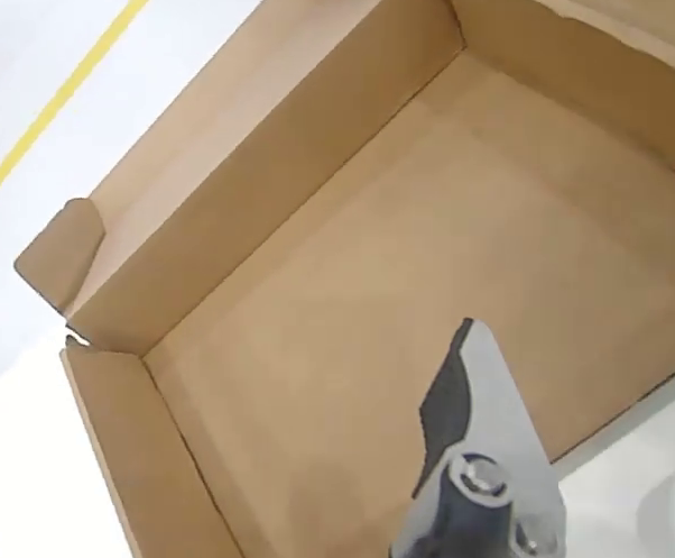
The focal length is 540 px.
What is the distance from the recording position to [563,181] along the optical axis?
30.5 cm

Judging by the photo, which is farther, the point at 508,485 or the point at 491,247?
the point at 491,247

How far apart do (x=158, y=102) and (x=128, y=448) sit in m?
1.429

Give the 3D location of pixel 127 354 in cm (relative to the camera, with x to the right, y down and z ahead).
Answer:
(-14.6, 5.3, 36.1)

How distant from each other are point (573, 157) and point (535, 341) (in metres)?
0.096

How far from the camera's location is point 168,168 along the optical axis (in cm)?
46.4

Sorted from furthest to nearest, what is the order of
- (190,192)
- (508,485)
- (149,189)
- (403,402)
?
(149,189) > (190,192) > (403,402) > (508,485)

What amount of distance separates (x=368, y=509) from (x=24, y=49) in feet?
7.884

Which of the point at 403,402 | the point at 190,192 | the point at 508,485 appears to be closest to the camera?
the point at 508,485

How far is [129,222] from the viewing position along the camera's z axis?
1.353 ft

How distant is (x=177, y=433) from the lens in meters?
0.334

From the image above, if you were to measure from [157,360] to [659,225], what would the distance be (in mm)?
292

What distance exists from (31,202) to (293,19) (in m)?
1.523

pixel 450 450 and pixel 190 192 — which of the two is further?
pixel 190 192

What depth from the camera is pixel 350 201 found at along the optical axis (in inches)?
13.82

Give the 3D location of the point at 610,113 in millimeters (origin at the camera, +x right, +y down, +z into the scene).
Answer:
(127, -78, 295)

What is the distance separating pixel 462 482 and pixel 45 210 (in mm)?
1825

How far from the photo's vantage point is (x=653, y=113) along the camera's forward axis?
0.881 ft

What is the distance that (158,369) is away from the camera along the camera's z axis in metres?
0.363

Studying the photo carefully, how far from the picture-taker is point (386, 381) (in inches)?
11.99

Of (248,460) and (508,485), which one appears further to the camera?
(248,460)

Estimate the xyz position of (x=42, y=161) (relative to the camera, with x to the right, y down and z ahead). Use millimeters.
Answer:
(-1014, -424, 1709)

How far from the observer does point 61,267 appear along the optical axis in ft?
1.157
